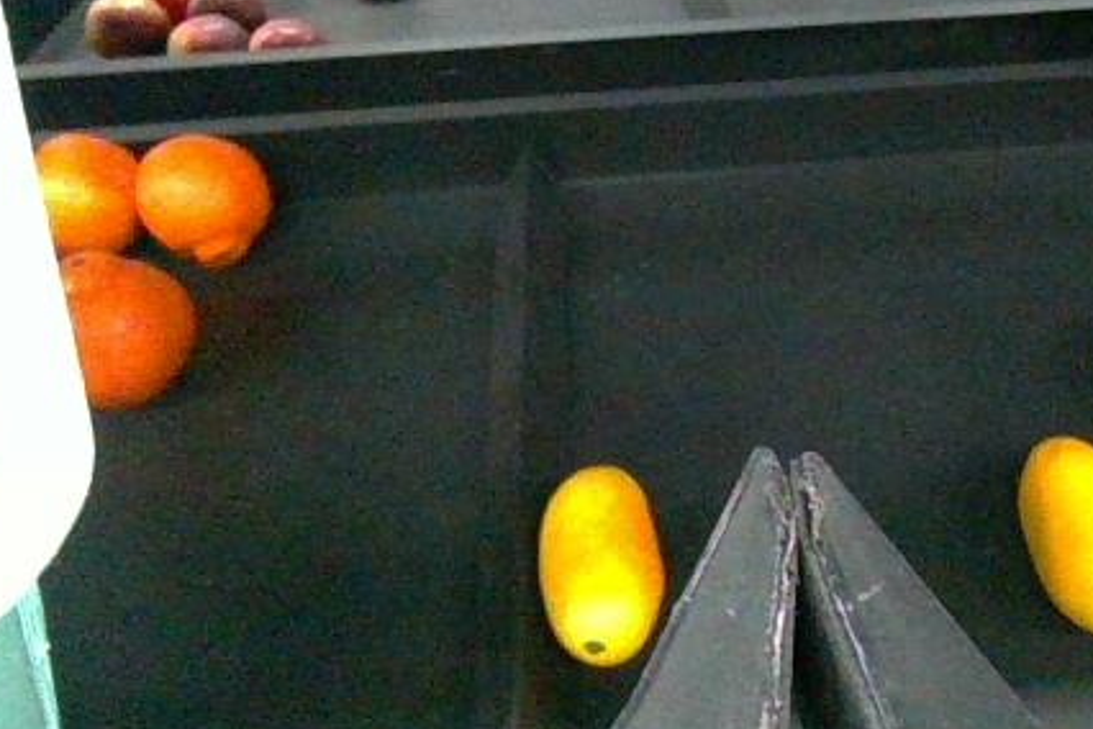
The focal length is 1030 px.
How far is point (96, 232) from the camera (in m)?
0.768
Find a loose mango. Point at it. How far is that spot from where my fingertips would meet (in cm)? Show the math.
Where the fingertips would meet: pixel (781, 488), depth ≈ 10.0 cm
Loose mango: pixel (601, 563), depth ≈ 51.1 cm
Ahead = object depth − fingertip depth = 51.1 − 10.0 = 41.1 cm
Right of the fingertips ≈ -5.8 cm
Down from the fingertips ≈ 13.0 cm
Straight-line distance = √(ahead² + right² + down²) = √(41.1² + (-5.8)² + 13.0²) = 43.5 cm
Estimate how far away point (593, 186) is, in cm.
86.9
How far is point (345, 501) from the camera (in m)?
0.599
